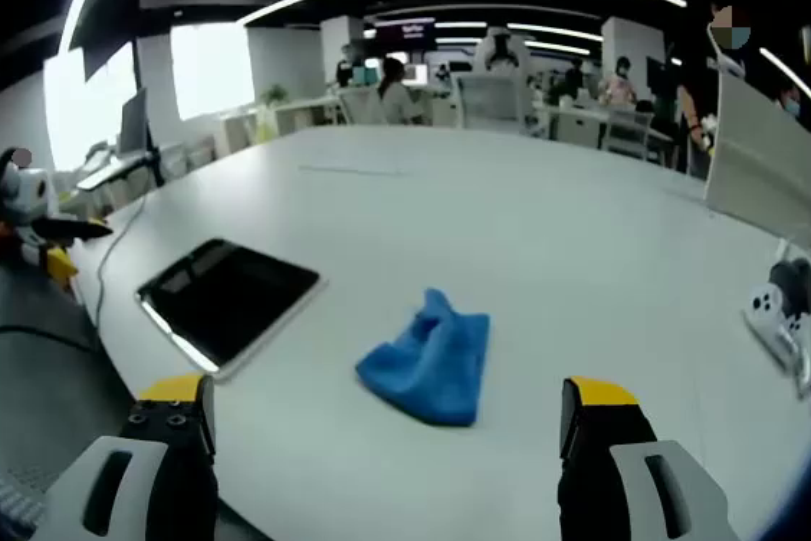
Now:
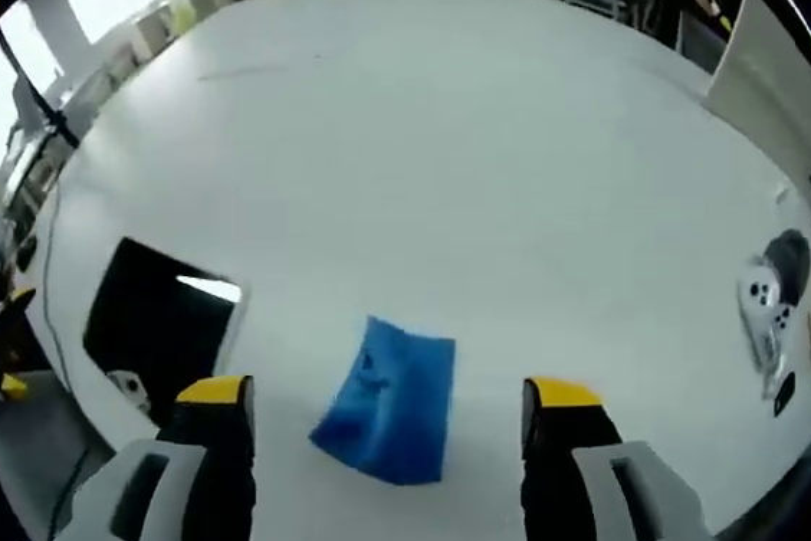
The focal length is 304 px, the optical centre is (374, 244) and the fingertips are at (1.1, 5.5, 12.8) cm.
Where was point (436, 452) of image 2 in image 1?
[472, 398]
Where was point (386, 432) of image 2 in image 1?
[428, 369]
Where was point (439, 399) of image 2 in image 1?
[476, 353]
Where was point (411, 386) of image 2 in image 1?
[454, 344]
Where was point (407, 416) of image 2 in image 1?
[449, 361]
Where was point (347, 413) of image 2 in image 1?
[395, 351]
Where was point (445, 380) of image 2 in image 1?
[481, 342]
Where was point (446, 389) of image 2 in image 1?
[482, 349]
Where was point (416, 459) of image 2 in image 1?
[453, 402]
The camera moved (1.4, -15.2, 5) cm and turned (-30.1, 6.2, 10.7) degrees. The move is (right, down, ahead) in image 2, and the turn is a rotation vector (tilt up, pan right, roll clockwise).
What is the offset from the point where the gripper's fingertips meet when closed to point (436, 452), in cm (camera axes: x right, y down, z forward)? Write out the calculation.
In image 1: (472, 398)
Lens distortion: too large to triangulate
Estimated depth ≈ 16.3 cm
Right of the camera ≈ 4.1 cm
Down from the camera ≈ 13.7 cm
From the fingertips = (right, down, depth) − fingertips = (4.1, 13.7, 16.3) − (1.1, 5.5, 12.8) = (3.0, 8.2, 3.5) cm
Would the fingertips close on that exact spot? no
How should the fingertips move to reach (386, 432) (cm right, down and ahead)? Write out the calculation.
In image 1: (428, 369)
Lens distortion: too large to triangulate
Estimated depth ≈ 16.6 cm
Right of the camera ≈ 0.7 cm
Down from the camera ≈ 11.9 cm
From the fingertips = (right, down, depth) − fingertips = (0.7, 11.9, 16.6) − (1.1, 5.5, 12.8) = (-0.4, 6.4, 3.8) cm
Would the fingertips close on that exact spot? no
